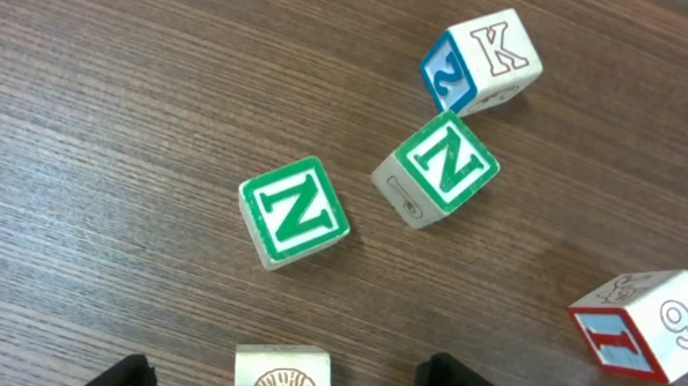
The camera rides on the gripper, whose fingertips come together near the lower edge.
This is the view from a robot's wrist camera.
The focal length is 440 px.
**Sideways and up-down adjustment to point the claw at the green-lettered cube at pixel x=296, y=222? Give it in metres.**
right by 0.002, up by 0.008

**how far is the green-lettered cube at pixel x=296, y=222 in front of gripper along the direction its pointing
Give it in metres.**
0.061

**What is the distance between the camera and the pale wooden cube at pixel x=648, y=323? Give it in metres.**
0.152

**How much lateral travel brings the tool tip in line with the pale wooden cube at pixel x=648, y=323? Give it in metres.**
right by 0.126

